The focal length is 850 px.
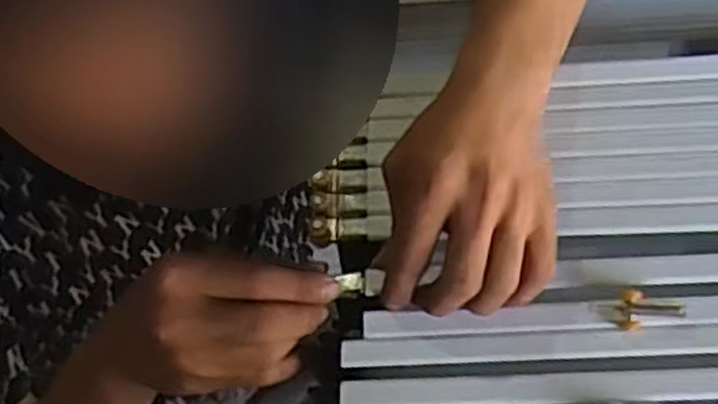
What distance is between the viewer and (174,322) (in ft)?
1.47

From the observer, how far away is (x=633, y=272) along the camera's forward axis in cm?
48.1

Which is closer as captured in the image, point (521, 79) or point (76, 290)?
point (521, 79)

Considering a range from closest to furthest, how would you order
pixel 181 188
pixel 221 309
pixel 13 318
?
pixel 221 309
pixel 181 188
pixel 13 318

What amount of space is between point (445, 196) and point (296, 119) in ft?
0.49

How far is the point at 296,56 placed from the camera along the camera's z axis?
53.4cm

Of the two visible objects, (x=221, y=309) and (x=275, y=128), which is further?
(x=275, y=128)

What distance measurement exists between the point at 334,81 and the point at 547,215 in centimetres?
17.3

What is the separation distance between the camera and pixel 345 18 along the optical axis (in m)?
0.54

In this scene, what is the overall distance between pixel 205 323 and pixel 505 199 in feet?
0.56

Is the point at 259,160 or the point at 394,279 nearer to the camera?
the point at 394,279

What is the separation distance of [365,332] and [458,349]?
53 mm

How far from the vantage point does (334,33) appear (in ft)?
1.77

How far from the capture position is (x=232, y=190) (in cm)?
53.7

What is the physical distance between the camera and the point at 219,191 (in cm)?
53.3

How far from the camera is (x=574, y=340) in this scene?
46.2cm

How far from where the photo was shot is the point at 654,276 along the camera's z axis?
48.0 centimetres

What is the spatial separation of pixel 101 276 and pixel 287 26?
28.0 cm

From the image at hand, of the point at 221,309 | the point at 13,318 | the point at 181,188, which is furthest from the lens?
the point at 13,318

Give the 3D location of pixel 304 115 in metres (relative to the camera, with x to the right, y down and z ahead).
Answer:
(-0.035, -0.055, 0.546)

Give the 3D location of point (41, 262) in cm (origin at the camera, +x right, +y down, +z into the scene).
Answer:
(-24.2, 4.6, 65.2)

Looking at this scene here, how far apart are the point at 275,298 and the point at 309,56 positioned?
164 millimetres

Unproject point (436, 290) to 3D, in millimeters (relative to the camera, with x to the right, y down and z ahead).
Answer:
(41, 48, 454)
